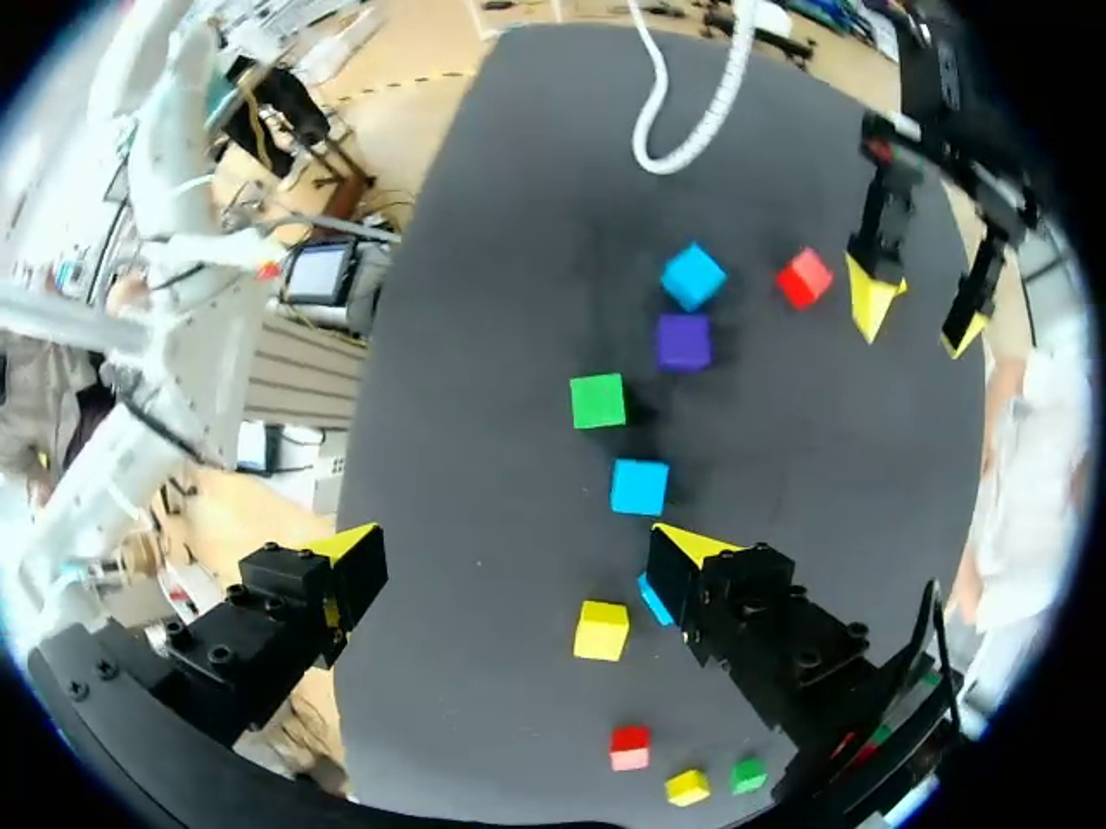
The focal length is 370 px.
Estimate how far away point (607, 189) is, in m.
0.253
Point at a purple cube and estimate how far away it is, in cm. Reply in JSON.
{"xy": [681, 332], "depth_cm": 20.5}
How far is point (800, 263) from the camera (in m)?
0.193
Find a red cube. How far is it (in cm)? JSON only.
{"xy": [804, 280], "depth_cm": 19.2}
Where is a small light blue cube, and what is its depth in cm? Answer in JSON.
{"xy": [693, 277], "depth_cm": 20.7}
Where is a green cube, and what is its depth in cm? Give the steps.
Location: (597, 396)
Endpoints: (595, 375), (600, 425)
Apparent size = √((600 - 595)² + (425 - 375)²) = 50 px
True size ≈ 2.9 cm
Distance = focal length × true size / apparent size = 370 × 2.9 / 50 = 21.5 cm
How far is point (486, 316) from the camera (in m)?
0.259
